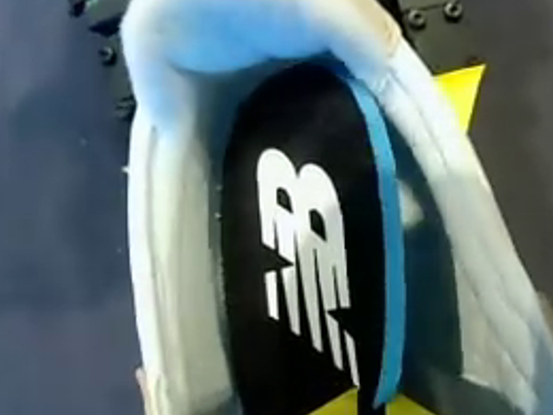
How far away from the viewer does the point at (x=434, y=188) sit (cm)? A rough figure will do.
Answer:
9 centimeters.
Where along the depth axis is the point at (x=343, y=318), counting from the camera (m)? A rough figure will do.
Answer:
0.10 meters.
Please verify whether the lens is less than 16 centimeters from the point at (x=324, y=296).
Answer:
Yes.
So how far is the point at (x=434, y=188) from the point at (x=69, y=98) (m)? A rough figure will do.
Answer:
0.21 meters.
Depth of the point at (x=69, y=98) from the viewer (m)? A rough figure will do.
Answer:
0.23 meters.
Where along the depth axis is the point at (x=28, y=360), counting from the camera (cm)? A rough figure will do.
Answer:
21 centimeters.
